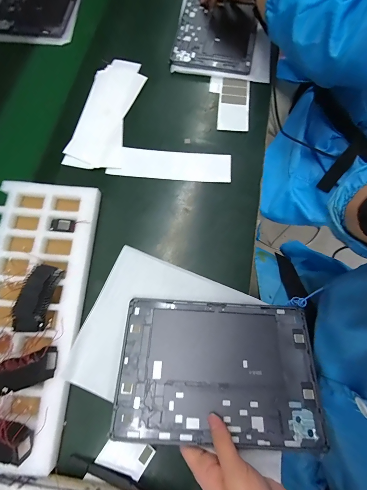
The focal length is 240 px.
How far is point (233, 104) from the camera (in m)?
0.477
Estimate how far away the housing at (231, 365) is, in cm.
32.4
